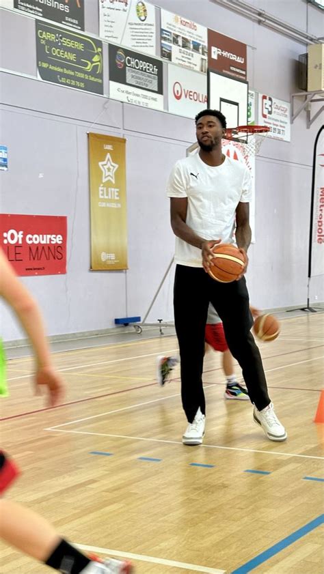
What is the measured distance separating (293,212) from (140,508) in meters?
13.1

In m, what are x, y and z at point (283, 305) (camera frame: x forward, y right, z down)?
(15.40, 2.38, 0.36)

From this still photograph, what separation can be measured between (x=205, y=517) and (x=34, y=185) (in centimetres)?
704

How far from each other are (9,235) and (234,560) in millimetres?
7000

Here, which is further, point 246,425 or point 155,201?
point 155,201

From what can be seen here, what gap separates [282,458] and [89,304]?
267 inches

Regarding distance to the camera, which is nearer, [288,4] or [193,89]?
[193,89]

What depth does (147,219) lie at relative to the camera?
456 inches

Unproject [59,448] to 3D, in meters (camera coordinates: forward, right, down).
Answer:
(4.23, -0.55, 0.87)

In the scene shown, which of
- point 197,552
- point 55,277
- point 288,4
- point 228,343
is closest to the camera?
point 197,552

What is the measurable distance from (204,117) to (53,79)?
20.0 feet

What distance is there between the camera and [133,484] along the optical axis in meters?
3.51

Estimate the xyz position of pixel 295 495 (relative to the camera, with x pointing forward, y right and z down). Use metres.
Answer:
(3.28, 0.56, 0.87)

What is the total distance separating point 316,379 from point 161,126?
20.7 ft

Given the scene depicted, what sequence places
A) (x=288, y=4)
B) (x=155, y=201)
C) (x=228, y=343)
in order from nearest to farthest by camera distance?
(x=228, y=343) < (x=155, y=201) < (x=288, y=4)

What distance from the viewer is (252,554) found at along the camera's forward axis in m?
2.62

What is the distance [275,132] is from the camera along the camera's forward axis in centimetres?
1494

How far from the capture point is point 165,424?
188 inches

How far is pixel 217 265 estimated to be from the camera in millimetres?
3898

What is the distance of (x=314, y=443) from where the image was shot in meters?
4.19

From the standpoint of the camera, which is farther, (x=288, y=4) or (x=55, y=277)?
(x=288, y=4)

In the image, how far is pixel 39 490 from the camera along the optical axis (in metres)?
3.44

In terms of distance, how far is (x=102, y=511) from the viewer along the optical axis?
10.2 feet
